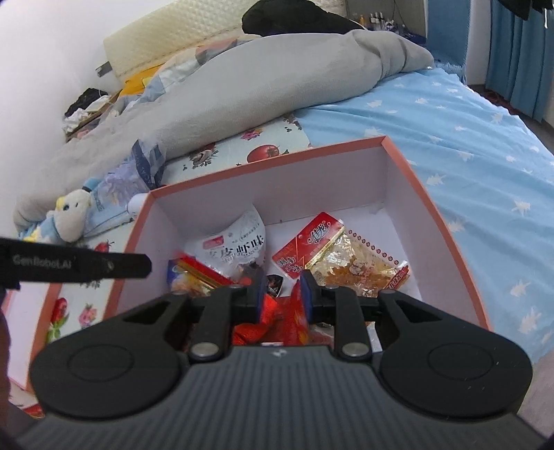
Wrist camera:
How far back from the lens is the spot at (353, 338) (inches)? Return JSON.
Answer:
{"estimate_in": 2.4}
Give the 3D distance separating the spot at (315, 75) and the spot at (91, 136). Report lengths in inches. Return JSON.
Answer:
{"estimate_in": 30.6}
What's the camera's distance to the spot at (311, 85) (inches)? Return JSON.
Answer:
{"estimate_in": 22.4}
I wonder if the spot at (315, 75) is further away from the camera than the spot at (115, 128). Return JSON.
Answer:
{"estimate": false}
What is the depth value of the spot at (91, 136) (inches)? Return JSON.
Answer:
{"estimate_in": 27.6}
How far is the spot at (353, 338) located from the spot at (180, 159) (inches)? Return JSON.
Answer:
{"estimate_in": 24.6}
Compute the depth of the spot at (180, 159) in camera coordinates. Report lengths in inches. Return JSON.
Answer:
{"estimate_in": 23.5}
For this image, determine the depth of the spot at (179, 104). Report lengths in inches. Return JSON.
Answer:
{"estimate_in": 25.7}
